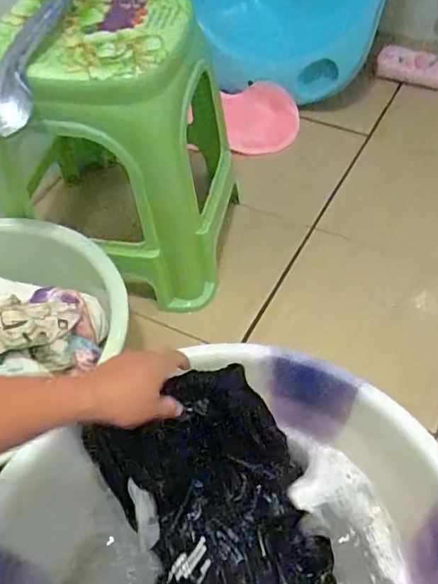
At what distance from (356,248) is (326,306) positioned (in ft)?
0.370

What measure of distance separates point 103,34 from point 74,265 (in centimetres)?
29.7

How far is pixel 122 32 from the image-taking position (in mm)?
689

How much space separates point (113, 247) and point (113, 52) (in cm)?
24.9

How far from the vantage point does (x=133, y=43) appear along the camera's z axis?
671mm

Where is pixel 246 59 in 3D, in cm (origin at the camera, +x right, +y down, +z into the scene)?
(6.0, -49.7, 121.0)

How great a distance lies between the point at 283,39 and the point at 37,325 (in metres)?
0.838

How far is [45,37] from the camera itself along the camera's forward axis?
668 millimetres

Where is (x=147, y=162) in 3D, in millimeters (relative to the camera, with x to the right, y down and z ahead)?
(-90, -162, 705)

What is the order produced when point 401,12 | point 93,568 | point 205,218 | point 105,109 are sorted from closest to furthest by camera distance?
point 93,568
point 105,109
point 205,218
point 401,12

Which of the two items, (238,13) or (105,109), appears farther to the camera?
(238,13)

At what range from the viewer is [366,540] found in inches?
22.02

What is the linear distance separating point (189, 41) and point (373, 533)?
0.599m

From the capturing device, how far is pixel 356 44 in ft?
3.700

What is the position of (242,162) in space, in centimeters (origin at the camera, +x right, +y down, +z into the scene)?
(4.6, -24.6, 105.8)

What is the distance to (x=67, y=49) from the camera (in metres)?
0.660

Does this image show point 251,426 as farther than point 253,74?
No

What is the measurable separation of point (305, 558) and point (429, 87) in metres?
0.963

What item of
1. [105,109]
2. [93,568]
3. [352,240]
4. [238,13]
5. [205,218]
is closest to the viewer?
[93,568]

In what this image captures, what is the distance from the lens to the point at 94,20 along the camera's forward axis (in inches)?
29.51

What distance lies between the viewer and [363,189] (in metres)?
0.980

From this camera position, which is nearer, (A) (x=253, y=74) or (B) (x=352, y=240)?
(B) (x=352, y=240)

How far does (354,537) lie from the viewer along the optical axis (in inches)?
22.01
